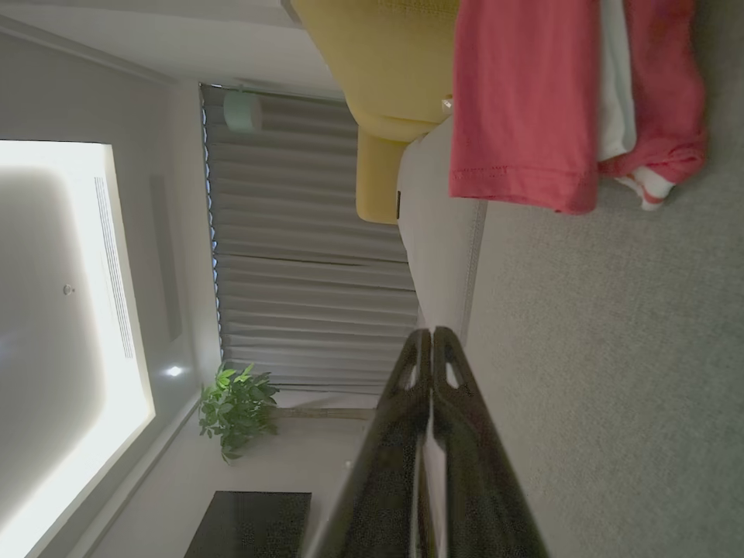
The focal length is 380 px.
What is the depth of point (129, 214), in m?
2.873
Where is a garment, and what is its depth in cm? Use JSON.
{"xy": [663, 160], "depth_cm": 13.8}
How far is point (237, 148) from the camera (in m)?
3.493
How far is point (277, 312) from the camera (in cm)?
405.5
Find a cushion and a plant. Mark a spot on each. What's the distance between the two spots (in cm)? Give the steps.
Cushion: at (439, 223), depth ~ 77.0 cm
Plant: at (236, 400), depth ~ 348.7 cm
Difference in the image plane ~ 205.2 cm
Depth difference = 348.7 - 77.0 = 271.7 cm
Total distance = sqrt(difference in the image plane**2 + depth difference**2) = sqrt(205.2**2 + 271.7**2) = 340.5 cm
